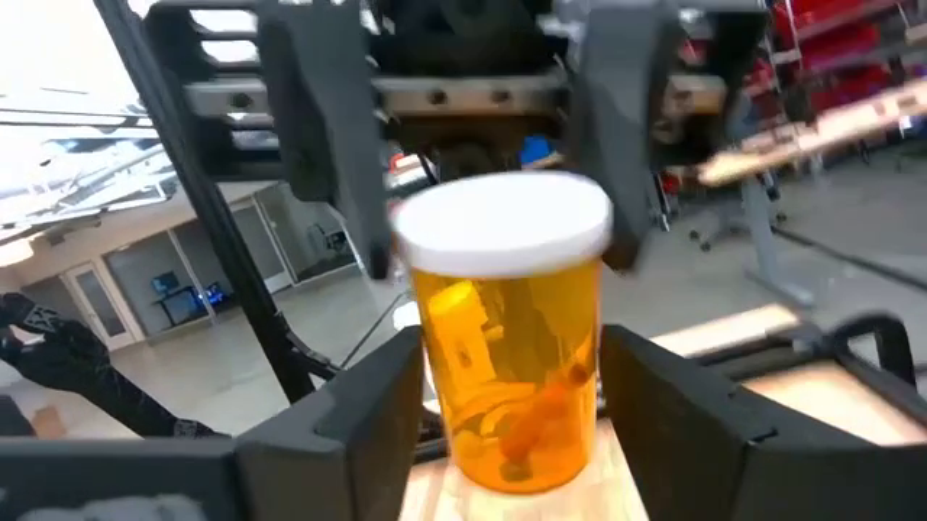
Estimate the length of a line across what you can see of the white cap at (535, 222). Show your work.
Real size ≈ 4.1 cm
Opposite edges: (396, 232), (611, 217)
Size in pixels = sqrt((611 - 396)^2 + (232 - 217)^2) = 216 px
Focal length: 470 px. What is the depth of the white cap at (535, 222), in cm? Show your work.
Depth = focal length * real size / size in pixels = 470 * 4.1 / 216 = 8.9 cm
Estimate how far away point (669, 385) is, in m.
0.074
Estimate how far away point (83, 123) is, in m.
3.216
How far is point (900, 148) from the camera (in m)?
4.006
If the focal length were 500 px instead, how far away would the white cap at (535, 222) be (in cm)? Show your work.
Depth = focal length * real size / size in pixels = 500 * 4.1 / 216 = 9.5 cm
